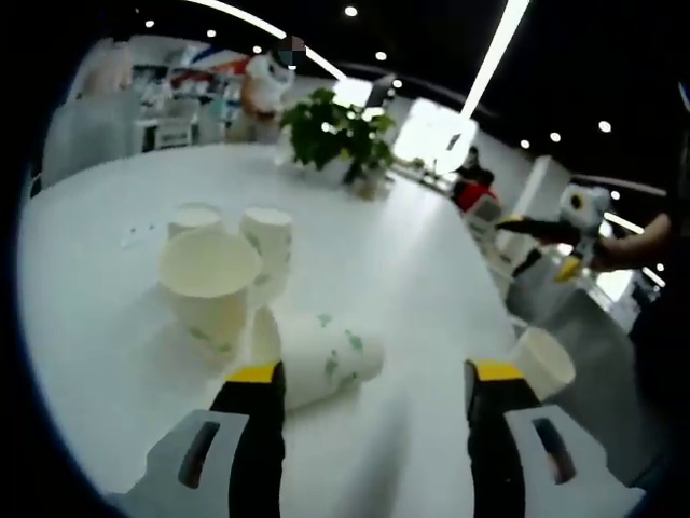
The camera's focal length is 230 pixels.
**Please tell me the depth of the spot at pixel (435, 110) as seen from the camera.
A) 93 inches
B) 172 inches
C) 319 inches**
B

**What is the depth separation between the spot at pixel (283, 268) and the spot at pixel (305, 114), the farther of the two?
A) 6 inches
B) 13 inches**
B

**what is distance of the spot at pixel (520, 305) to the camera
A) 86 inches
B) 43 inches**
B

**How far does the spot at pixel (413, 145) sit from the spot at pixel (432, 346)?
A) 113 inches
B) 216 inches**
B

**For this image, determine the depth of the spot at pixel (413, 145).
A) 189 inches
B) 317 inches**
A

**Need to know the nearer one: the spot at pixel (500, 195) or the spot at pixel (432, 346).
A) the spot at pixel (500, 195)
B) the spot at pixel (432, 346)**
B

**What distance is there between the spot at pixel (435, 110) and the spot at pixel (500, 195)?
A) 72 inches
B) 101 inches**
B

